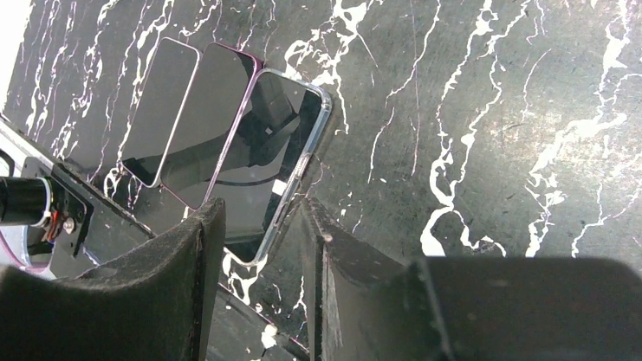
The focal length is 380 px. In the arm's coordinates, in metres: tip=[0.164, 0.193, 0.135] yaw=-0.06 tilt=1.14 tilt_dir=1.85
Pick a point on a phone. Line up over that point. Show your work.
Phone: at (173, 66)
Where the gripper would land: (378, 209)
Gap right in the image: about -0.198 m
Gap up in the image: about 0.145 m
Image right, in the arm's axes = (cos(yaw), sin(yaw)) = (cos(-0.06), sin(-0.06)) = (0.998, -0.060)
Image up, in the arm's axes = (-sin(yaw), cos(yaw)) = (0.060, 0.998)
Move = gap right * image right + gap up * image up = -0.198 * (0.998, -0.060) + 0.145 * (0.060, 0.998) = (-0.189, 0.157) m
New position = tip + move = (0.164, 0.193) + (-0.189, 0.157) = (-0.025, 0.350) m
Length of the move = sqrt((-0.189)^2 + 0.157^2) = 0.246 m
Lined up to begin with (within 0.02 m)? 0.246 >= 0.02, so no
